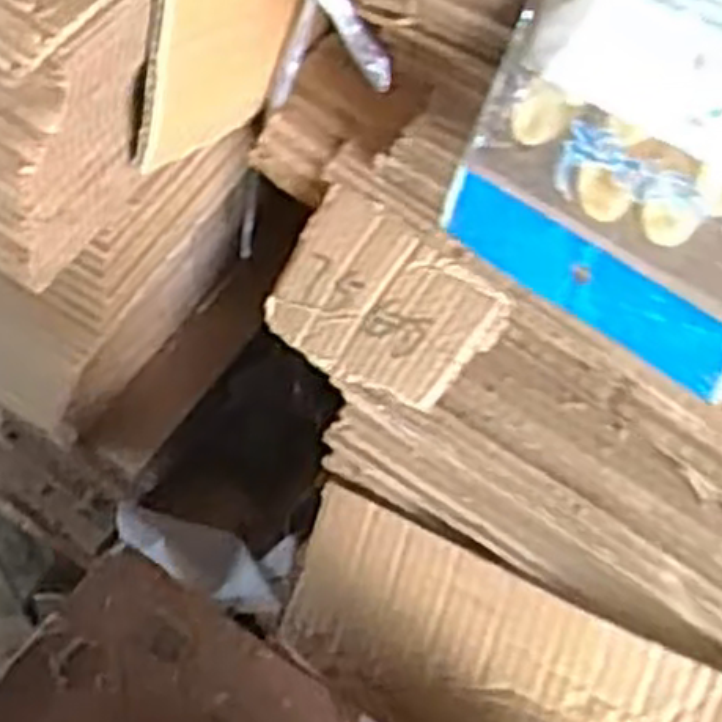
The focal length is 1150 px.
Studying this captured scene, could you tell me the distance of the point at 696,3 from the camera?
391 millimetres

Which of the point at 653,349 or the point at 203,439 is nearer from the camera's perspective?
the point at 653,349

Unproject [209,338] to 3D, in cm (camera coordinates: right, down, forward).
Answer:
(-10.0, -1.5, 76.4)

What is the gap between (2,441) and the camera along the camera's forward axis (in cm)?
80.0

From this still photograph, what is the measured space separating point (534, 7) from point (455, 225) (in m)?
0.098

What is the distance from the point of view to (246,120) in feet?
2.115

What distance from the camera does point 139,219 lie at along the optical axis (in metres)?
0.639

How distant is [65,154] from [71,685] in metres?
0.258

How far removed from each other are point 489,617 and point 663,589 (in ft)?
0.285

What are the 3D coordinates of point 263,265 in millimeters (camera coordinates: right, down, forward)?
(-64, -64, 754)

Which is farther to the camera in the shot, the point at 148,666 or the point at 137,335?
the point at 137,335

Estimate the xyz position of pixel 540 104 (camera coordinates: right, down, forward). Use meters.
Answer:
(0.071, -0.101, 0.446)

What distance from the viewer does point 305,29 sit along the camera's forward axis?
622 millimetres

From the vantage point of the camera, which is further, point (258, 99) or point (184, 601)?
point (258, 99)

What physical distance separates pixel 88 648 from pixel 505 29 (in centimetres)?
35.4

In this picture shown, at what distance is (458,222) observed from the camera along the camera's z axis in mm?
486

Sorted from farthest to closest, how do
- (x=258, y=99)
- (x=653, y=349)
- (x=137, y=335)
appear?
(x=137, y=335)
(x=258, y=99)
(x=653, y=349)

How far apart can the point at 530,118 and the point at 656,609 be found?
0.237 m

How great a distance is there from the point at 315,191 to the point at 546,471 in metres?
0.193

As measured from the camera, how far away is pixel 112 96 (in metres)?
0.562

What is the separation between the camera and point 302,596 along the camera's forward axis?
630mm

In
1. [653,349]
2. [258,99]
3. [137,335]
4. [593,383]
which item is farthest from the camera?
[137,335]

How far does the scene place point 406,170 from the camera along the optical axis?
553 millimetres
